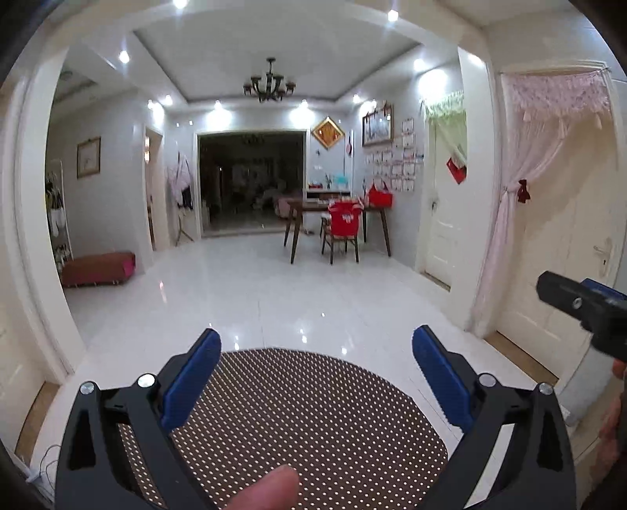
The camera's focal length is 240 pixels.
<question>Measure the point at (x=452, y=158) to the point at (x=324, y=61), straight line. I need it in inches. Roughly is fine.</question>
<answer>78</answer>
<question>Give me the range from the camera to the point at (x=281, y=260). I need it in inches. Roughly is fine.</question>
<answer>125</answer>
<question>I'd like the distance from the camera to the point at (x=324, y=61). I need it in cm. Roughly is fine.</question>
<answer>229</answer>
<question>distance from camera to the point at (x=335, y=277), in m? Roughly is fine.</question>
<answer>2.68</answer>
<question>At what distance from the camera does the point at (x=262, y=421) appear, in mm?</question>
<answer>324</answer>
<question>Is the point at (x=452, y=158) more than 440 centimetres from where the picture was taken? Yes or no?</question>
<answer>no</answer>
